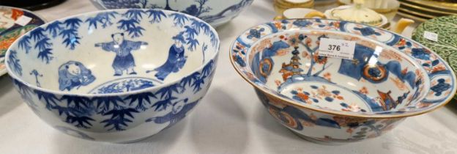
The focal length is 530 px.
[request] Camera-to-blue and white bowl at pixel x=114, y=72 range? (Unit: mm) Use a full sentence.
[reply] The camera is 670 mm from the blue and white bowl at pixel x=114, y=72.
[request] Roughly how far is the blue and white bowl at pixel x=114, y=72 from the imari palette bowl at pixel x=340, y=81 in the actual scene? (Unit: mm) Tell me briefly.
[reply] I'd say 284 mm.
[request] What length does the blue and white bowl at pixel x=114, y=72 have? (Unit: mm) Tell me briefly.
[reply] That's around 241 mm.
